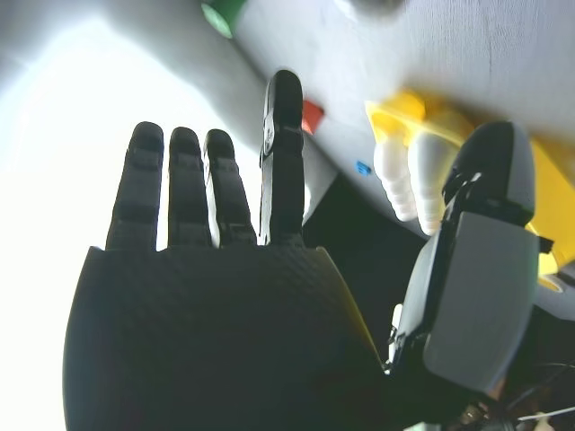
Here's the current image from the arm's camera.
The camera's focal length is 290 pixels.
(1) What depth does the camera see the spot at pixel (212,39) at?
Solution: about 14.1 inches
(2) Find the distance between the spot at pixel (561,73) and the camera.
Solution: about 5.4 inches
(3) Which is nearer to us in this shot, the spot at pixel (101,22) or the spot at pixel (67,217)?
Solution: the spot at pixel (101,22)
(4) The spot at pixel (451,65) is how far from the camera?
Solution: about 7.2 inches
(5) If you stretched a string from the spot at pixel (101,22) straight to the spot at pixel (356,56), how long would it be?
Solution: about 10.9 inches
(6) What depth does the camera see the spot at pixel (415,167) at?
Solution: about 9.3 inches
